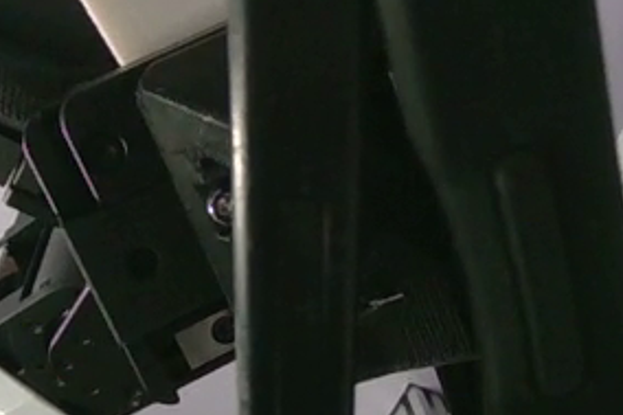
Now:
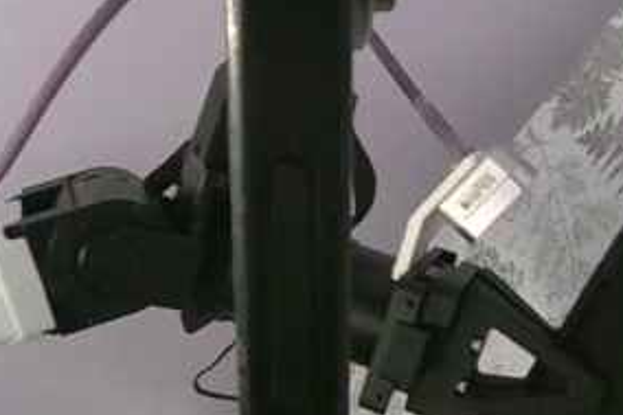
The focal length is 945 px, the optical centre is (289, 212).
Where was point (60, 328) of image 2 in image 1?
moved
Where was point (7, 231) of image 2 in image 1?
moved
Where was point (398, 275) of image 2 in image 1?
hidden
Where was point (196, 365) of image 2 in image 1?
hidden
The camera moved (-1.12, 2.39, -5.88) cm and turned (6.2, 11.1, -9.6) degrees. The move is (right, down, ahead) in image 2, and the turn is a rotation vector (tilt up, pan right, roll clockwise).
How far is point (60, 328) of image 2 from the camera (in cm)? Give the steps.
Match in image 1: it moved, so can't triangulate
Estimated depth ≈ 43.5 cm
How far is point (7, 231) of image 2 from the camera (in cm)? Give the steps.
Match in image 1: it moved, so can't triangulate
Estimated depth ≈ 42.5 cm
